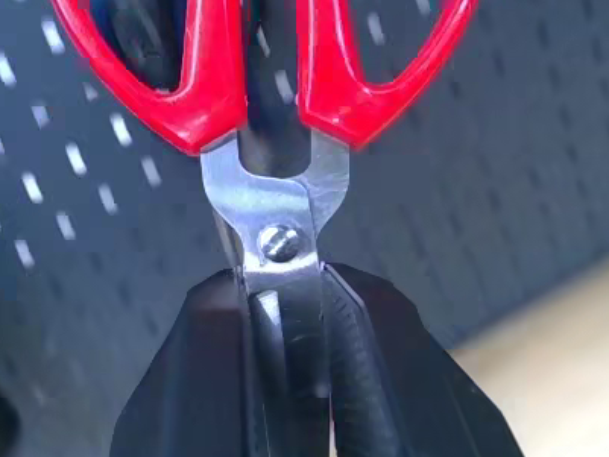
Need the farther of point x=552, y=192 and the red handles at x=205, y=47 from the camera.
The farther one is point x=552, y=192.
